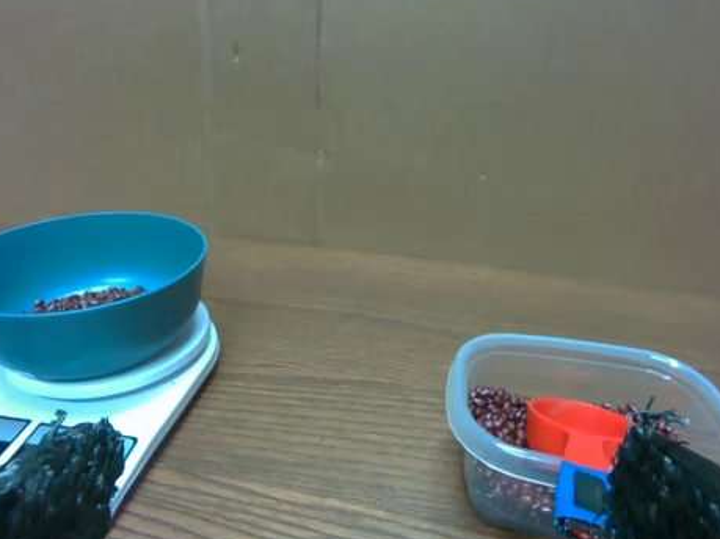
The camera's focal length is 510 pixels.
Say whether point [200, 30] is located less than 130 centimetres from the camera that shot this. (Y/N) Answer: Y
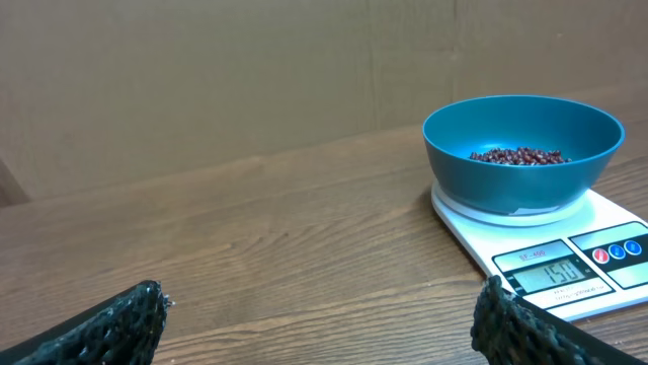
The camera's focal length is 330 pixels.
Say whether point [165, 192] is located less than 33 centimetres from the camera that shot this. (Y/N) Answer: N
